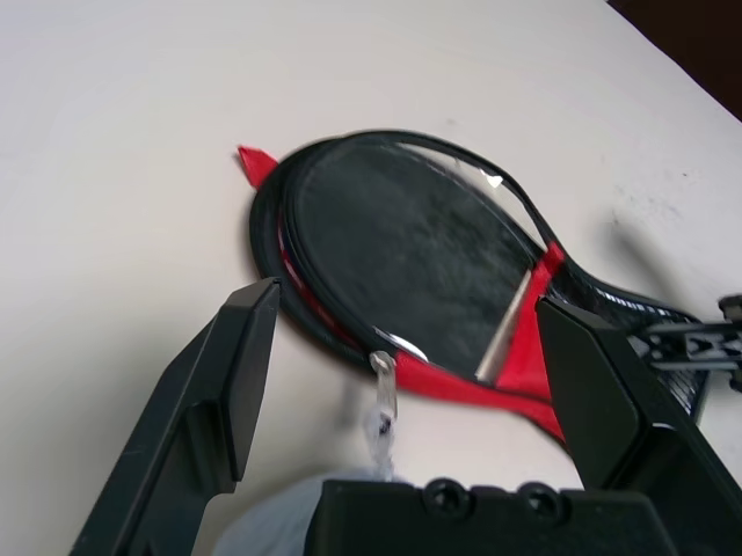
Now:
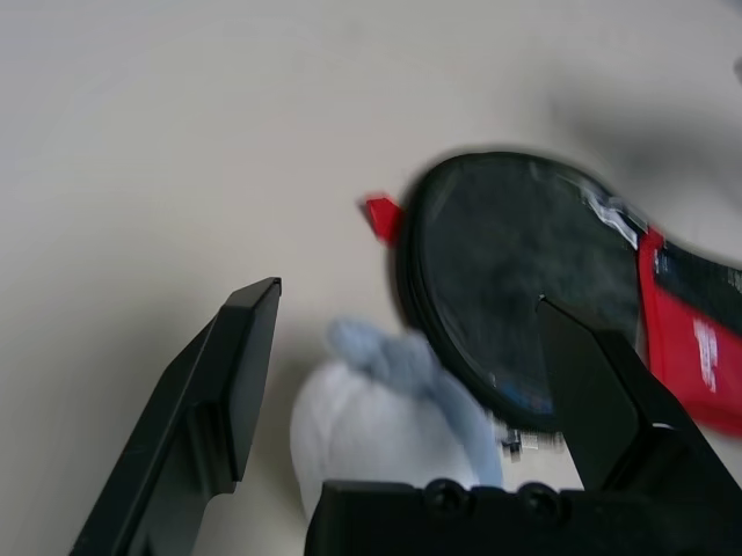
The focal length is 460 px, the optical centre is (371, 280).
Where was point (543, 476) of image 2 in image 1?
hidden
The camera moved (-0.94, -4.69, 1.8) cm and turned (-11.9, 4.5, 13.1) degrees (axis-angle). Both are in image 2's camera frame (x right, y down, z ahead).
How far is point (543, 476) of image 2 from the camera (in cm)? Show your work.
Match in image 1: hidden, so can't triangulate
Depth ~ 22.9 cm
